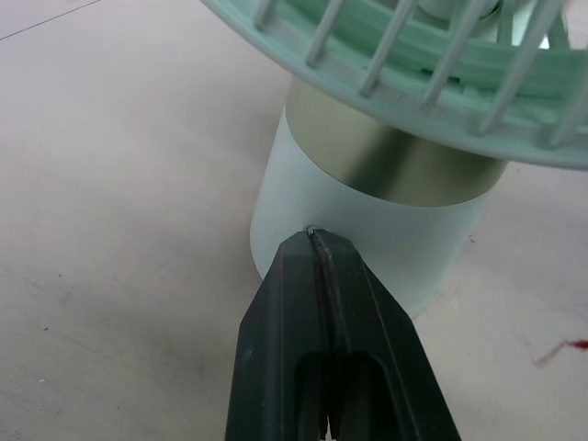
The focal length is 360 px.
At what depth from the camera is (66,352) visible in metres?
0.107

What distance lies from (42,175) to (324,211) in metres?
0.121

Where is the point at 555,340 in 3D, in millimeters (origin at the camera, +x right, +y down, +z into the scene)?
(96, 45, 131)

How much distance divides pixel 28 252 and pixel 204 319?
67 millimetres

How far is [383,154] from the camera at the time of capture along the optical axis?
0.265 feet

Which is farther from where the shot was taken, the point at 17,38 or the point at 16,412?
the point at 17,38

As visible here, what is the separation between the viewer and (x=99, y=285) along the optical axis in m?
0.120

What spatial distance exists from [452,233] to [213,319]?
78mm

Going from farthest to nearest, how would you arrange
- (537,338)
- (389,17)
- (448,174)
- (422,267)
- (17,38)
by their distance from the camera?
1. (17,38)
2. (537,338)
3. (422,267)
4. (448,174)
5. (389,17)

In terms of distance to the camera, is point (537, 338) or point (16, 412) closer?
point (16, 412)

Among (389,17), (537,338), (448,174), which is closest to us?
(389,17)

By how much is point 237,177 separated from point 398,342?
0.367ft

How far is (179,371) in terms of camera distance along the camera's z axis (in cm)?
10.7

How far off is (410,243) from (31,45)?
23.1 centimetres

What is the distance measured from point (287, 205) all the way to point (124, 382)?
2.75 inches

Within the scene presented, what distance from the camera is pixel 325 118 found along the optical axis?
0.086 meters

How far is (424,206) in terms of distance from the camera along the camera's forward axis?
8.7 cm

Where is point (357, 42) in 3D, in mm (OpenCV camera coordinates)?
(11, -30, 61)

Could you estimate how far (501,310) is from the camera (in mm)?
136

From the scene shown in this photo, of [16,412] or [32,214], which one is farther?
[32,214]

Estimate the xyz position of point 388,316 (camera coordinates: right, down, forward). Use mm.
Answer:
(17, 18, 66)

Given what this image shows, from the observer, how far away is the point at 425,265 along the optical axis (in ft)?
0.341

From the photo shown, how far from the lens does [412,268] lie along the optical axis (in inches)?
4.03
